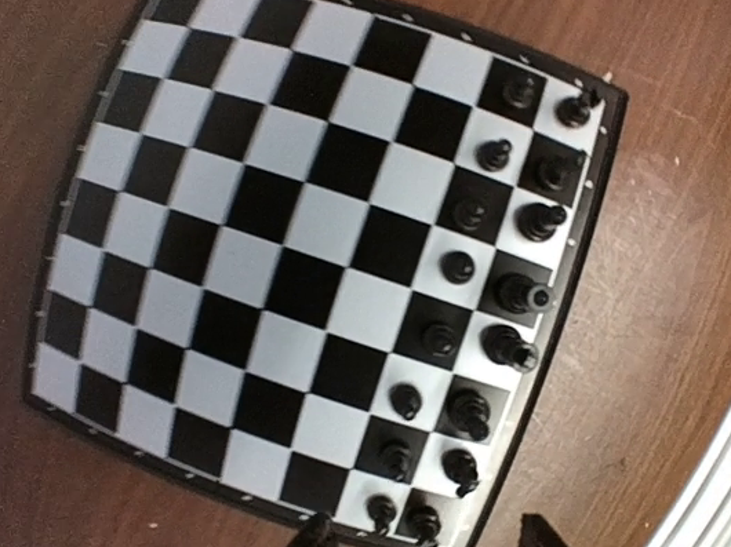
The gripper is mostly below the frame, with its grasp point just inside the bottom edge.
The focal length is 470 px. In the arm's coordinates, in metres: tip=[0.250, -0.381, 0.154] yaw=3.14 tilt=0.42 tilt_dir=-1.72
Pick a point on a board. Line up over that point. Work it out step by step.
Board: pixel (287, 228)
Spot straight below the gripper: (411, 404)
Error right in the picture ≈ -0.058 m
Error up in the picture ≈ 0.083 m
Picture right, in the arm's axes = (cos(yaw), sin(yaw)) = (cos(3.14), sin(3.14)) = (-1.000, 0.002)
Picture up, in the arm's axes = (-sin(yaw), cos(yaw)) = (-0.002, -1.000)
Move = error right × picture right + error up × picture up = -0.058 × (-1.000, 0.002) + 0.083 × (-0.002, -1.000) = (0.058, -0.083) m
New position = tip + move = (0.250, -0.381) + (0.058, -0.083) = (0.308, -0.464) m
Length of the move = √(0.058² + (-0.083)²) = 0.101 m
Lined up already (within 0.02 m)? 0.101 ≥ 0.02, so no
